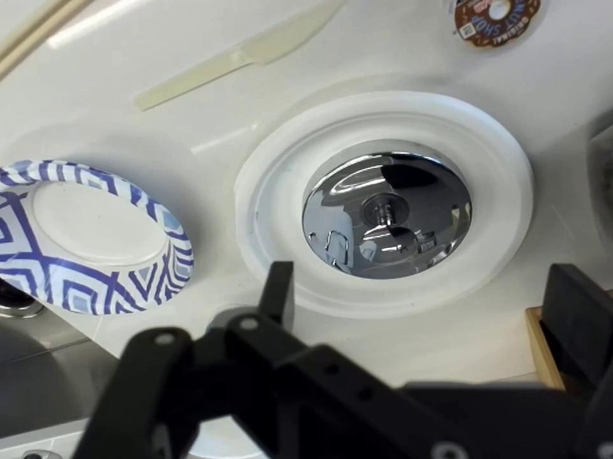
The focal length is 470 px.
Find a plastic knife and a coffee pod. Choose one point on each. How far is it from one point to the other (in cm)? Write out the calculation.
Plastic knife: pixel (247, 59), depth ≈ 28.4 cm
Coffee pod: pixel (483, 25), depth ≈ 22.6 cm
Offset in the image plane ≈ 12.4 cm
Depth offset = 28.4 - 22.6 = 5.8 cm
Distance = √(offset in the image plane² + depth offset²) = √(12.4² + 5.8²) = 13.7 cm
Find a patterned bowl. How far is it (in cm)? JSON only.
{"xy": [103, 223], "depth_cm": 36.2}
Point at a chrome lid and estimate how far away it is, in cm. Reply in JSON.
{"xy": [387, 233], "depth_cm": 37.5}
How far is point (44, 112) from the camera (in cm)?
30.8
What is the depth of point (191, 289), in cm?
42.9
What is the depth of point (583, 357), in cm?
13.5
